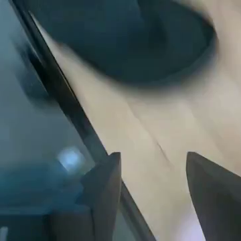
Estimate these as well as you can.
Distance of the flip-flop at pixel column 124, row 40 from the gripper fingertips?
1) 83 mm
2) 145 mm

2) 145 mm

